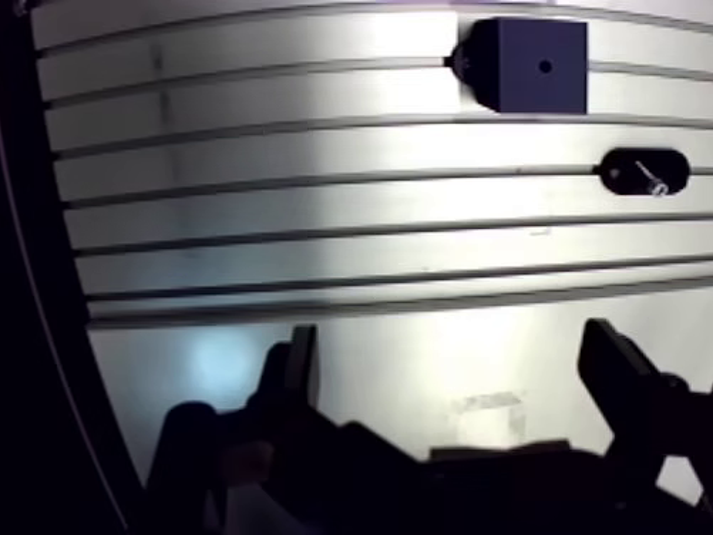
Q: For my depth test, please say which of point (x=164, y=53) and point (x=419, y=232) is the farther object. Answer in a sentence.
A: That's point (x=419, y=232).
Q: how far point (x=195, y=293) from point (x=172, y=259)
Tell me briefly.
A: roughly 1.6 inches
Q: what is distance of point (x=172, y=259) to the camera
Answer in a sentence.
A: Its depth is about 19.8 inches.
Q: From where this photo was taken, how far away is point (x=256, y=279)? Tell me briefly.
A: Around 20.2 inches.
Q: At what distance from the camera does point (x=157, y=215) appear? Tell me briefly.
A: Approximately 19.1 inches.
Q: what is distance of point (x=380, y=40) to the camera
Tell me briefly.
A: 17.0 inches, roughly.
